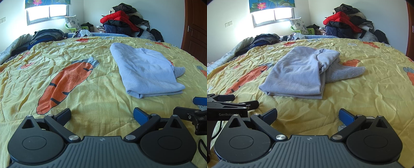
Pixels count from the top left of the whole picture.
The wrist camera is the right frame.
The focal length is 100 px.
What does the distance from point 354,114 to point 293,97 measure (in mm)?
116

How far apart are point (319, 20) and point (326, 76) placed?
273.8 cm

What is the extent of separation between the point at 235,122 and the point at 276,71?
0.611 feet

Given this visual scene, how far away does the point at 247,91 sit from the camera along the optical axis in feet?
0.753

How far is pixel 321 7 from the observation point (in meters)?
1.941

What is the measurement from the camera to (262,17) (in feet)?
5.399

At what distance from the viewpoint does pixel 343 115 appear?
11.6 centimetres

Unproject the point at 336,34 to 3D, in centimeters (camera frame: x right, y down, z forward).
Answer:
(42.9, -81.5, 132.4)

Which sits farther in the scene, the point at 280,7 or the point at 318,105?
the point at 280,7

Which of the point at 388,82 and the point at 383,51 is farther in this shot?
the point at 383,51

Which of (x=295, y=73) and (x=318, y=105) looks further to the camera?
(x=295, y=73)

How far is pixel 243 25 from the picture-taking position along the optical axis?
1424 millimetres

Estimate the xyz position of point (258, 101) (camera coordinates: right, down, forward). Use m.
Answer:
(-0.105, 0.031, 0.177)

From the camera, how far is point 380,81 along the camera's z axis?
19.5 centimetres

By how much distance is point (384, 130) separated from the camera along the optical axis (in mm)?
51

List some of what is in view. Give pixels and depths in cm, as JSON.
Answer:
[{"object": "garment", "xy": [297, 73], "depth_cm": 21.7}]

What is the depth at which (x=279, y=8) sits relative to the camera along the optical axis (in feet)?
5.703

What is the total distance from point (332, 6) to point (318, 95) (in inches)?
101.56
